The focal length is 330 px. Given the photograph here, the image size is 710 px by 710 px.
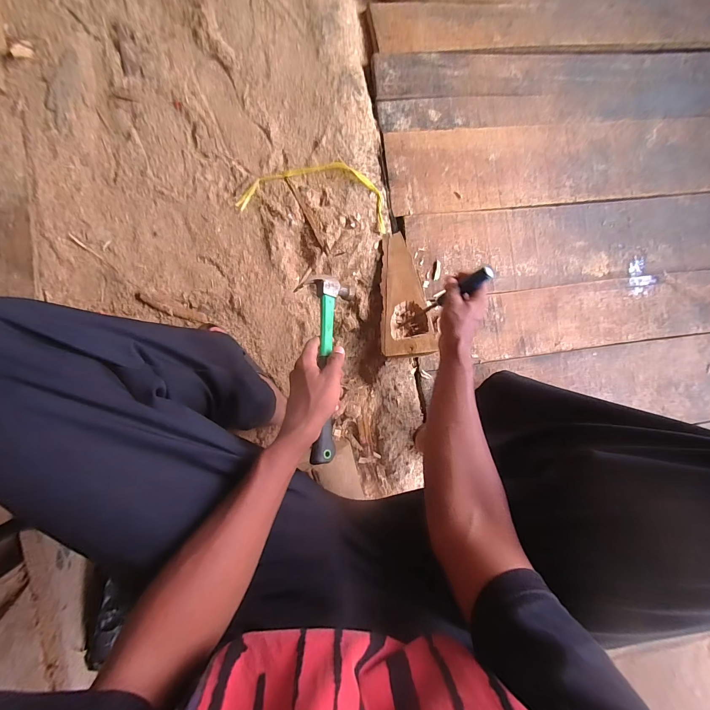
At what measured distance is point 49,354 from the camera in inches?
10.90

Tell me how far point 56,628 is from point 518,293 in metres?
1.044

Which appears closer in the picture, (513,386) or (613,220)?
(513,386)

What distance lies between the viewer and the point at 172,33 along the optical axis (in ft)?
2.235

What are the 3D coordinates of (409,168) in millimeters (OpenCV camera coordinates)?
(120, -409, 717)

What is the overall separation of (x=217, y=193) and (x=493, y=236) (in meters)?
0.613

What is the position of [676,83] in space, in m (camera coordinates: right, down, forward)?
(0.775, -0.654, 0.787)

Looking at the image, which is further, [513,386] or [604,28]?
[604,28]

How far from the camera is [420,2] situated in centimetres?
72.6

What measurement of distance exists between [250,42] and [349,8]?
23.0cm

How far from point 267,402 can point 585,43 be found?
1.108 metres

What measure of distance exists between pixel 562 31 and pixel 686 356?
819 millimetres

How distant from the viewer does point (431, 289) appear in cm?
71.0

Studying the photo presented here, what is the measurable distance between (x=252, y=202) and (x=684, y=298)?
1019 millimetres

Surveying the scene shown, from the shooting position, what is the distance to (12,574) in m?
0.488

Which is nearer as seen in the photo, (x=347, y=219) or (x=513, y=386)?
(x=513, y=386)

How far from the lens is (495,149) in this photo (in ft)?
2.434

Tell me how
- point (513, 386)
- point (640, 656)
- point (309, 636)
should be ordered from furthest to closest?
point (640, 656) → point (513, 386) → point (309, 636)

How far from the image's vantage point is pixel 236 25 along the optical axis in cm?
69.7

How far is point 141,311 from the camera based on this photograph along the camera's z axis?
0.672 metres

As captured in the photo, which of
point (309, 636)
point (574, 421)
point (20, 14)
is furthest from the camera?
point (20, 14)

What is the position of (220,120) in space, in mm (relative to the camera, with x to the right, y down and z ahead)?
(-287, -500, 697)

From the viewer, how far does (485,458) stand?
0.369 metres
